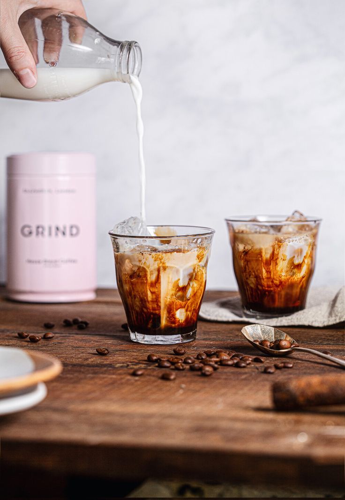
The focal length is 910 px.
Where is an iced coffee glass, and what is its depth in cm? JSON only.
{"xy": [162, 281], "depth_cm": 70.6}
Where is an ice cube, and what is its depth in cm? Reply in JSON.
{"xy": [131, 227], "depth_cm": 74.8}
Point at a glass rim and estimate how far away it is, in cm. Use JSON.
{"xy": [171, 236], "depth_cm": 70.4}
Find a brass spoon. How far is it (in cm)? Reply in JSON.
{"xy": [280, 335], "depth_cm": 71.2}
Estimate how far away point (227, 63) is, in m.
0.95
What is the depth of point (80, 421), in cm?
54.9
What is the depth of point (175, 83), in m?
0.96
